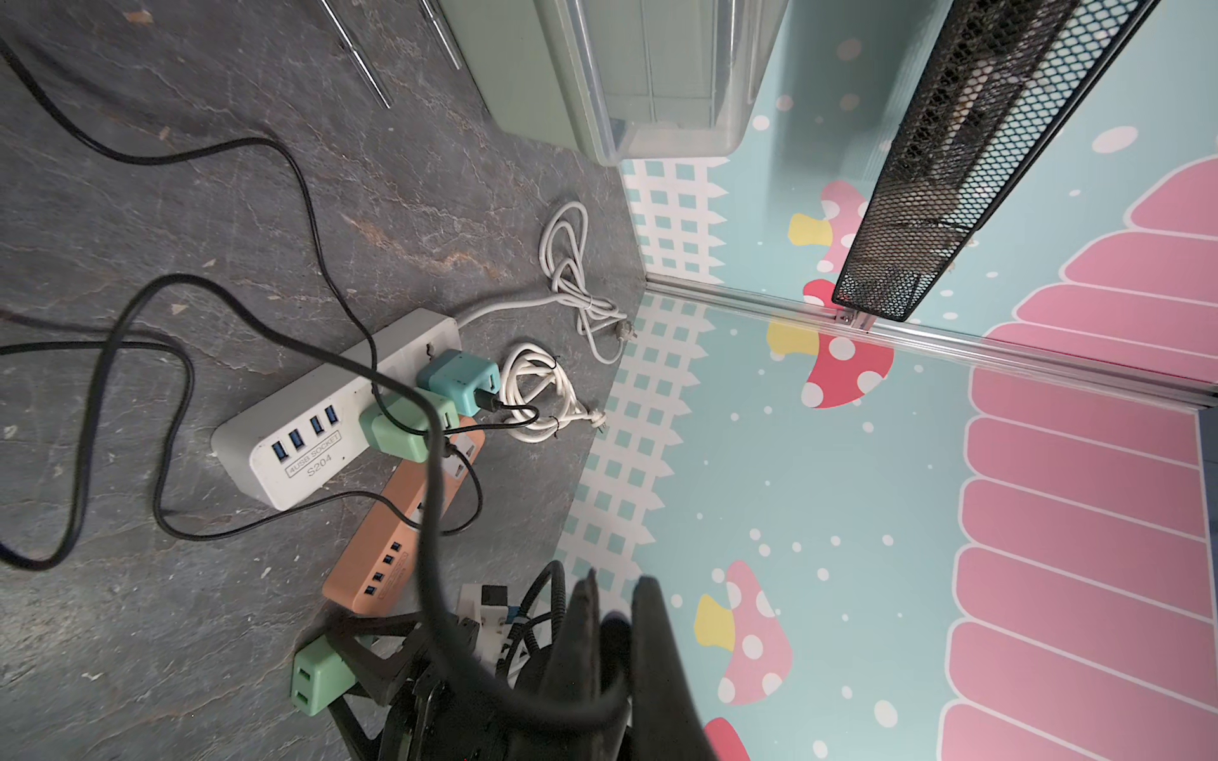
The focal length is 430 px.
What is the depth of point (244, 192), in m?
0.216
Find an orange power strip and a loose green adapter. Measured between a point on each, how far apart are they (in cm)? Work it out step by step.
Orange power strip: at (401, 527), depth ≈ 33.3 cm
Loose green adapter: at (320, 671), depth ≈ 29.6 cm
Difference in the image plane ≈ 9.0 cm
Depth difference = 33.3 − 29.6 = 3.7 cm
Straight-line distance = √(difference in the image plane² + depth difference²) = √(9.0² + 3.7²) = 9.7 cm
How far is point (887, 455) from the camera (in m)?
0.755
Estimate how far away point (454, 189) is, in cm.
34.7
